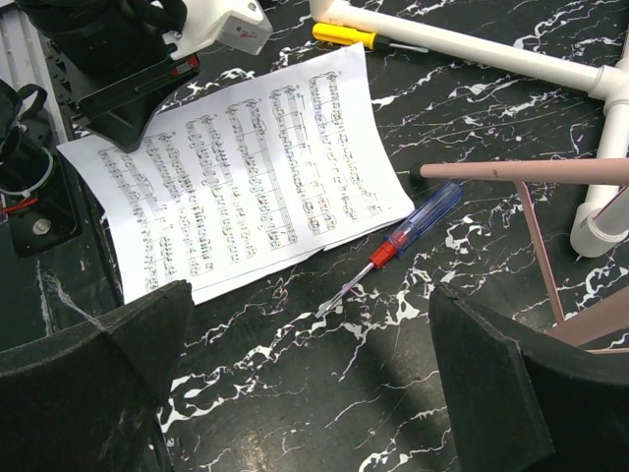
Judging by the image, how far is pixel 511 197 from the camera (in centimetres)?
42.6

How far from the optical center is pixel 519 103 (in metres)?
0.474

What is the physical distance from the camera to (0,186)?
17.75 inches

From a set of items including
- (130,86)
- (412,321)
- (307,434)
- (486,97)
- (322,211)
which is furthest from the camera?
(486,97)

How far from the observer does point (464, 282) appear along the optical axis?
39.5 centimetres

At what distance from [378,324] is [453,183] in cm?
15.7

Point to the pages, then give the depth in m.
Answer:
(237, 188), 0.465 m

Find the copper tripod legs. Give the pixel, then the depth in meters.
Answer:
(551, 170), 0.242 meters

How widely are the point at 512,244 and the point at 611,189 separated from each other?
0.103m

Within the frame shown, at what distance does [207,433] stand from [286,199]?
23.4cm

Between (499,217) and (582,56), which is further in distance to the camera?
(582,56)

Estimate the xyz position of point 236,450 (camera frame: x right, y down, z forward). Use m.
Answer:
(-0.065, 0.181, 0.357)

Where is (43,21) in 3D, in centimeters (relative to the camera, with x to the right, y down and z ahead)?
(-15.8, -12.5, 25.3)

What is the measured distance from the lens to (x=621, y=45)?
0.493m

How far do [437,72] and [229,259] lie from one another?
328 mm

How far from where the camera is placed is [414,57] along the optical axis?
1.701ft

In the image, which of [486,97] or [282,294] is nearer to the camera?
[282,294]

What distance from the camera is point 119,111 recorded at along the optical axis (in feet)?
1.098

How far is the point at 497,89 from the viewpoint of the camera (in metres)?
0.485
